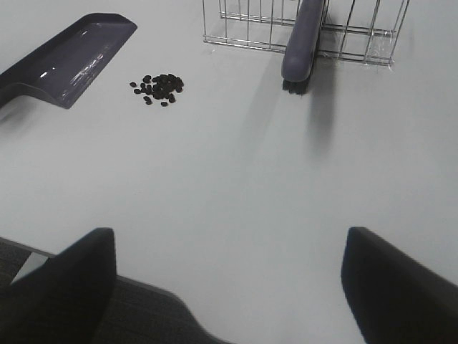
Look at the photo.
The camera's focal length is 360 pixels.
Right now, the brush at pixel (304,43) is 29 cm from the gripper tips.
